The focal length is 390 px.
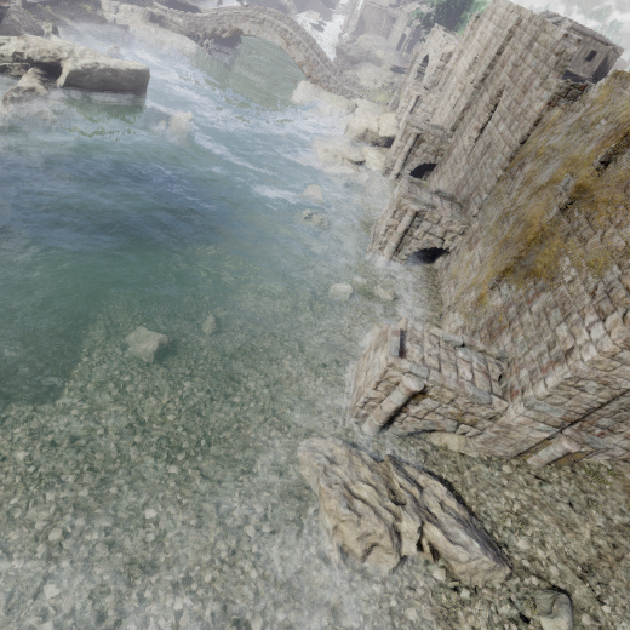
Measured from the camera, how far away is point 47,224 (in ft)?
49.3

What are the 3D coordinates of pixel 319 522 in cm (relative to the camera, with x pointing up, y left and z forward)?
(-489, -11, 937)

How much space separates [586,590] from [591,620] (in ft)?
1.85

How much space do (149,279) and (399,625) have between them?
1279 cm

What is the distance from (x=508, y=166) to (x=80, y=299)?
53.4 feet

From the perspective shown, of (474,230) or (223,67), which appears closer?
(474,230)

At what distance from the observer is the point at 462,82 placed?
2614 centimetres

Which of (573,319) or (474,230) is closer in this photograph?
(573,319)

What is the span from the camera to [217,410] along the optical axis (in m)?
11.2

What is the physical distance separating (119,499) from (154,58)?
111ft

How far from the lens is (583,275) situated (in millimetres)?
9455

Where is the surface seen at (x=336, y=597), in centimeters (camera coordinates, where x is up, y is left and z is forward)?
(-593, -45, 838)

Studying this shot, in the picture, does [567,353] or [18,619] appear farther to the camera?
[567,353]

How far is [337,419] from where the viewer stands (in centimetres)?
1166

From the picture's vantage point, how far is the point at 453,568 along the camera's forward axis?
28.6 ft

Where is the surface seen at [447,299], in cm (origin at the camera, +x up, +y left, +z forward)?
(67, -560, 1624)

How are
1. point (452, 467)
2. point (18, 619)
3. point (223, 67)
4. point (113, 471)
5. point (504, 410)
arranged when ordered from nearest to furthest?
point (18, 619) < point (113, 471) < point (504, 410) < point (452, 467) < point (223, 67)

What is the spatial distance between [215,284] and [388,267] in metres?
8.10

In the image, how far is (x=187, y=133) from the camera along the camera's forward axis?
875 inches

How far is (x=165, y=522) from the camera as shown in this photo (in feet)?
28.9

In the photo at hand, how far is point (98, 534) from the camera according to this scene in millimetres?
8343

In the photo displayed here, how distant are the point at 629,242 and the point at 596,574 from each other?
7559 millimetres

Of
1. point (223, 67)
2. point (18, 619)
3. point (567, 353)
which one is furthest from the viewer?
point (223, 67)
